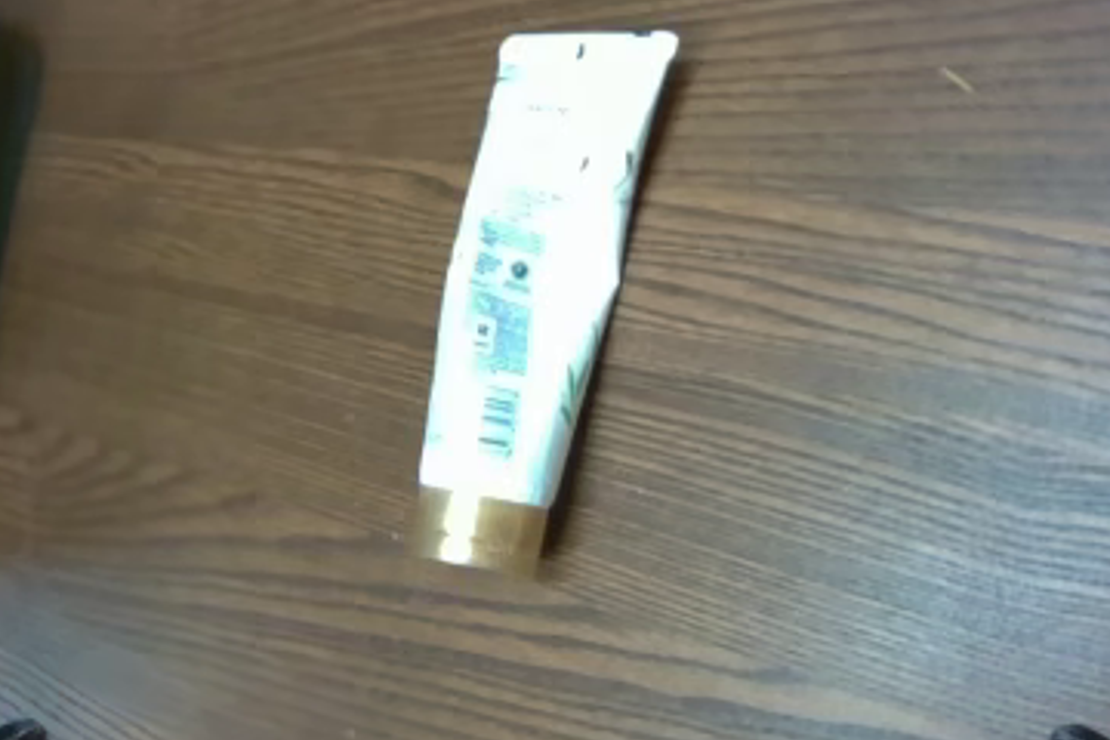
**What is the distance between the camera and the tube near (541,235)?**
0.372 meters

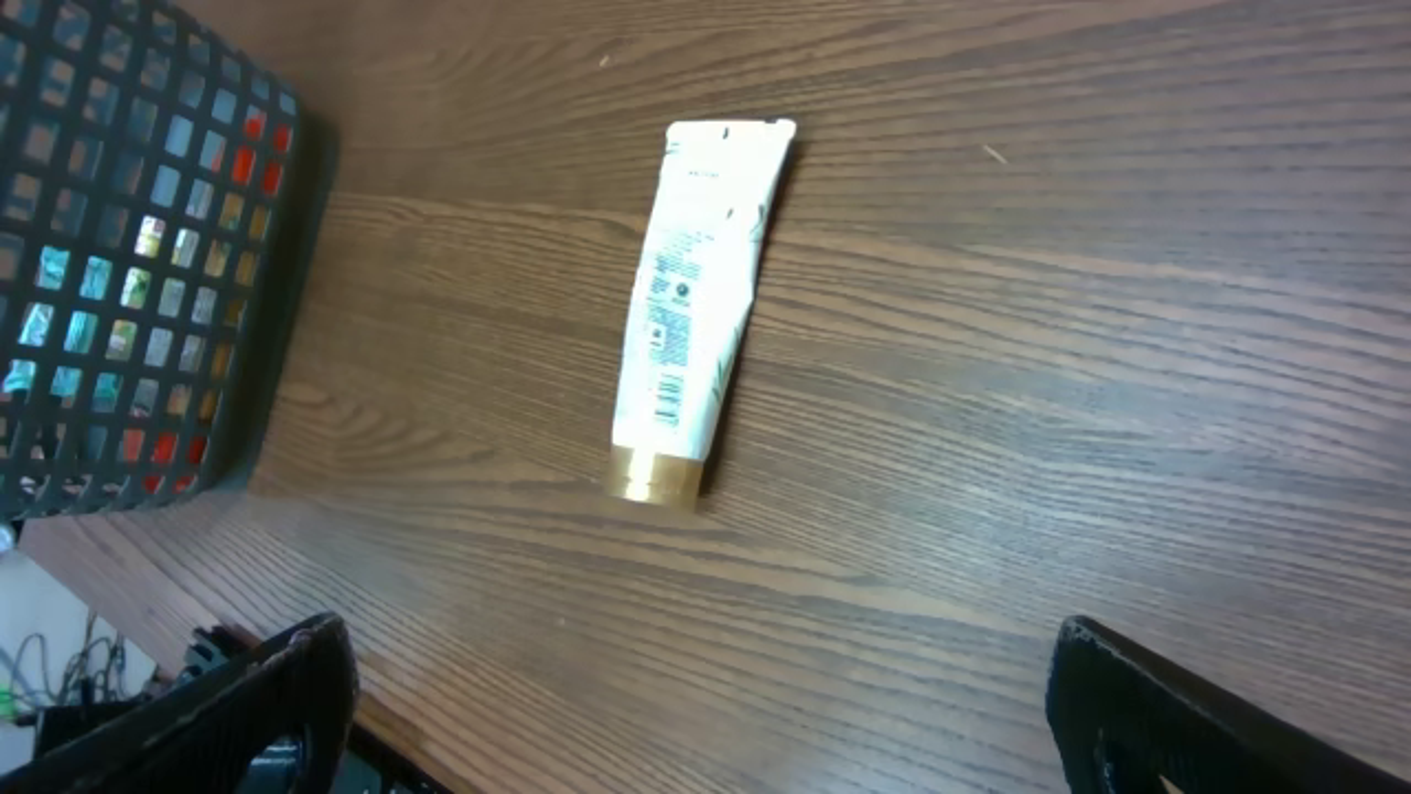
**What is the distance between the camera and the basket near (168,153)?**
0.482 meters

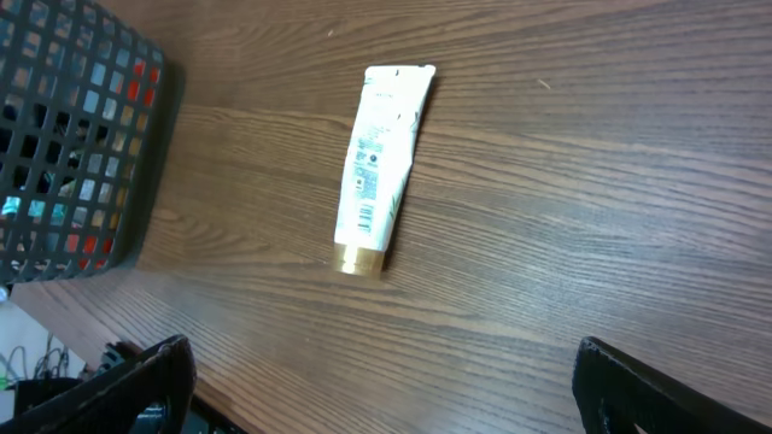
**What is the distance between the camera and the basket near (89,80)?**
0.479 meters

